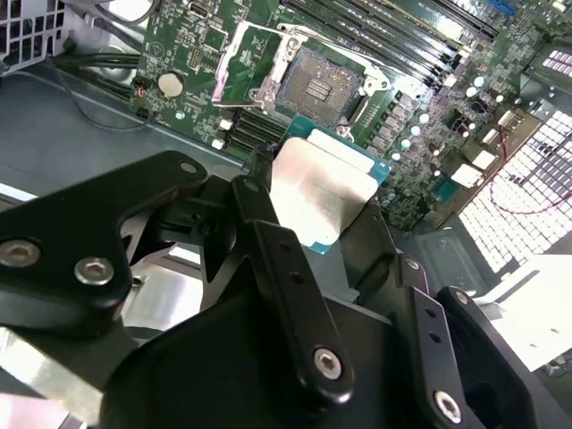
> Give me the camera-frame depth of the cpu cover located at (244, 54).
Approx. 284 mm
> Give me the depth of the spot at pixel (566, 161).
Approx. 248 mm
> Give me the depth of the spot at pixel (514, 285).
Approx. 238 mm
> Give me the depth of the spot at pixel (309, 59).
Approx. 282 mm
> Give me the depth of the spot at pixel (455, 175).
Approx. 310 mm
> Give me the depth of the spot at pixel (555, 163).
Approx. 255 mm
